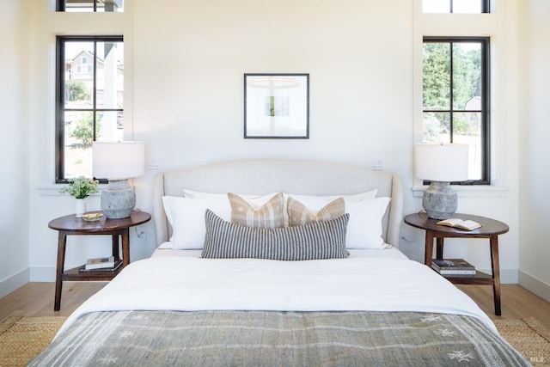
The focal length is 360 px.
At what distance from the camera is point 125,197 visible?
9.39 feet

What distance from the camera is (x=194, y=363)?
1.13 m

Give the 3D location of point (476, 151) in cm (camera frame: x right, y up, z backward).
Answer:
(193, 30, -342)

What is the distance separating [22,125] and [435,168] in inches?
141

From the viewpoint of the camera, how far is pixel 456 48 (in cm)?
339

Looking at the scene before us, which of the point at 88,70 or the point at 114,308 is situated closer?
the point at 114,308

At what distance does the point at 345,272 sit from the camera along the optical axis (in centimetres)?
188

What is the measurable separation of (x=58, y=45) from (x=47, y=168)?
1.17 meters

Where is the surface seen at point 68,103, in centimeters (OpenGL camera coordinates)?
(-198, 76, -342)

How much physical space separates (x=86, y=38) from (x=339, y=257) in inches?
122

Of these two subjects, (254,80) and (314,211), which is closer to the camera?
(314,211)

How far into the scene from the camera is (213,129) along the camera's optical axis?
129 inches

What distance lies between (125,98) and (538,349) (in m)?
3.66

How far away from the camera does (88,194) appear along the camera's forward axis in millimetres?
3125

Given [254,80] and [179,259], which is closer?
[179,259]

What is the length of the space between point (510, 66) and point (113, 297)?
12.1 ft

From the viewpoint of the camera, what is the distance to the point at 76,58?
342cm

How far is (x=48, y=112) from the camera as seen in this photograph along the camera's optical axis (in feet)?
10.8

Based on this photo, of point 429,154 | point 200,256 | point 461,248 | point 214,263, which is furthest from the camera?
point 461,248

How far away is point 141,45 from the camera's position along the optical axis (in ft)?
10.7

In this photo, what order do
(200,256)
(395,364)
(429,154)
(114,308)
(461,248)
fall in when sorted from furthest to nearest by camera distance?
(461,248)
(429,154)
(200,256)
(114,308)
(395,364)

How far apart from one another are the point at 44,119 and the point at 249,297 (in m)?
2.88

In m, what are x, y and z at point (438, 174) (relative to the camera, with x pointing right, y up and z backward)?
(1.28, 0.07, -2.79)
